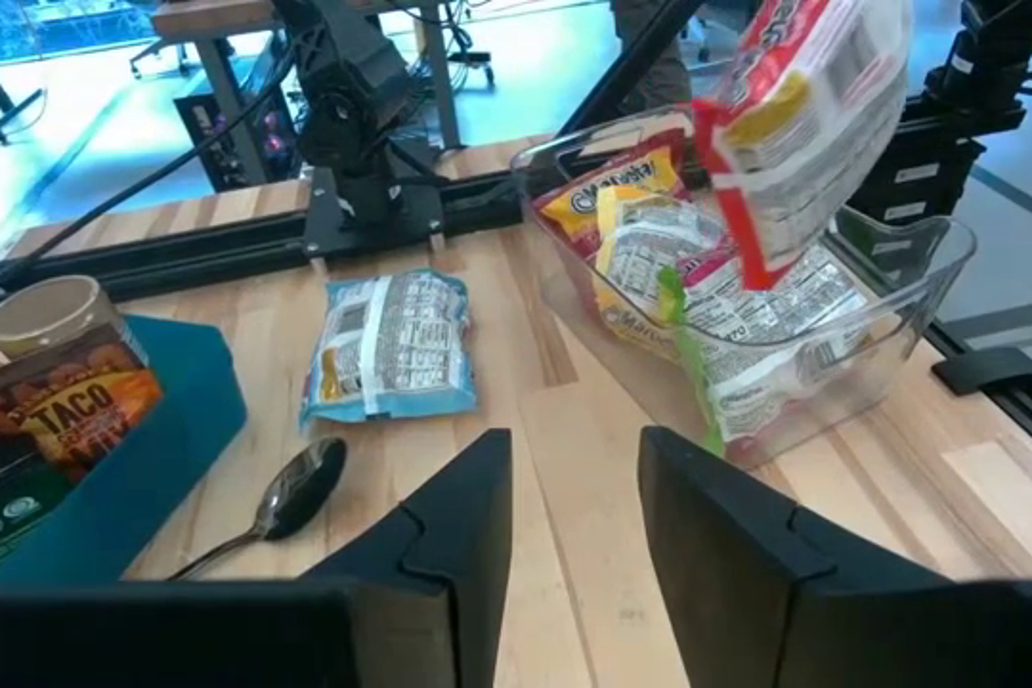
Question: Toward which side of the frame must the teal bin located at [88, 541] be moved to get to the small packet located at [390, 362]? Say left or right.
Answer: Right

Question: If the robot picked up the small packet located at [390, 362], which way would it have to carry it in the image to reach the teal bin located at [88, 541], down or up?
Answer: Down

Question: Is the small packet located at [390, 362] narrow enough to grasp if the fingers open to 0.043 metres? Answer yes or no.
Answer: No

